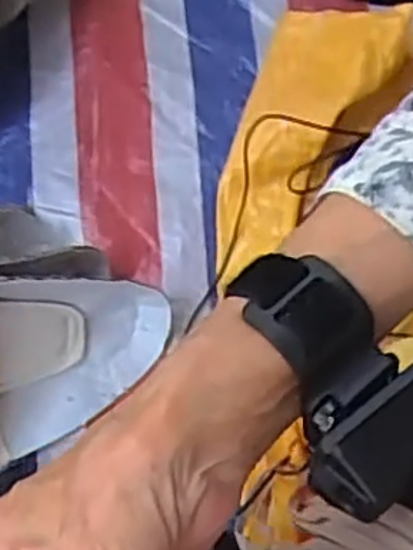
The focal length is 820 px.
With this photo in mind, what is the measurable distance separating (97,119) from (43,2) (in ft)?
0.389

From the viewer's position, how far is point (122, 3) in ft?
2.817

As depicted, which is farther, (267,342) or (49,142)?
(49,142)

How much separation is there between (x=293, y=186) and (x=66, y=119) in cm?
22.8

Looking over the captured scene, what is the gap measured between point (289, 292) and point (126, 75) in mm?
592

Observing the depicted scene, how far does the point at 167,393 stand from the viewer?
0.270 metres

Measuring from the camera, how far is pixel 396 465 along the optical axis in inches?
11.19

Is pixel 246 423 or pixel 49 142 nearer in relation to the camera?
pixel 246 423

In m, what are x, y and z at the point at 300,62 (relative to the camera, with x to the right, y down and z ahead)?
(0.087, -0.201, 0.836)

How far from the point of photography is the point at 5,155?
776mm

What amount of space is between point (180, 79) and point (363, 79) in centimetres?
17.4

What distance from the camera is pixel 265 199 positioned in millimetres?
808

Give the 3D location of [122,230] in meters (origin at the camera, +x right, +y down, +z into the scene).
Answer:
(-0.081, -0.041, 0.786)

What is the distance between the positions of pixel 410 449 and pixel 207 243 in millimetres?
535

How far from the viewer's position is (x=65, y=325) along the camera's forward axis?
70.3cm

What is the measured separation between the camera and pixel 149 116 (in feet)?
2.716

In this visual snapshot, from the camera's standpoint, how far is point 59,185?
2.621ft

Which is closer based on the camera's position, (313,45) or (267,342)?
(267,342)

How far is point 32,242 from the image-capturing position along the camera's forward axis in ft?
2.478

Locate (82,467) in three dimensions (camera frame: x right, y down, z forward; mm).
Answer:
(-41, 63, 263)

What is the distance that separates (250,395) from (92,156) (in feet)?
1.859
